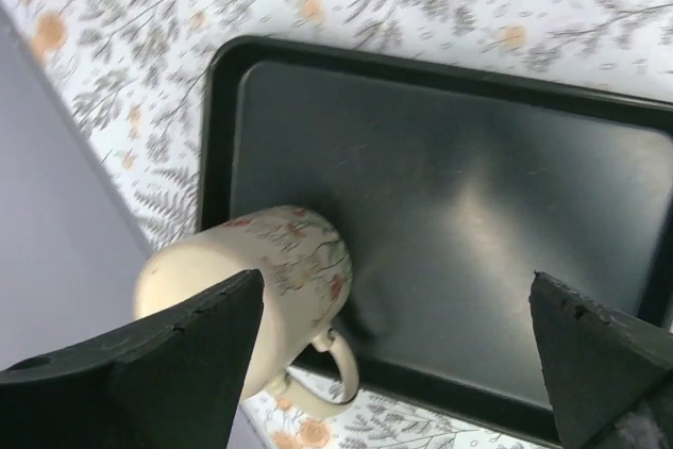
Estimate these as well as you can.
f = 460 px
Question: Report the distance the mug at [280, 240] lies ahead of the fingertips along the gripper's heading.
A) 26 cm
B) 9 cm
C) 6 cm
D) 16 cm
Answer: B

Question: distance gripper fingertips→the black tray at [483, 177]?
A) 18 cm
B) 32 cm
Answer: A

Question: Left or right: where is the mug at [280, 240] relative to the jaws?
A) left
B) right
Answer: A

